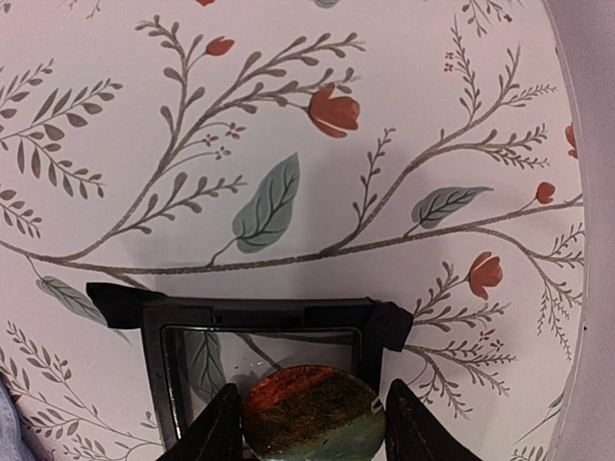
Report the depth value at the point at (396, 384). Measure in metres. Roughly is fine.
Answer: 0.09 m
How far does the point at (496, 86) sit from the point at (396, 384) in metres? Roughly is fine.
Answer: 0.11 m
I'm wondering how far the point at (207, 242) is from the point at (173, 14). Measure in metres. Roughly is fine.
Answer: 0.08 m
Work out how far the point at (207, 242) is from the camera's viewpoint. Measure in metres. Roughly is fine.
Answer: 0.09 m
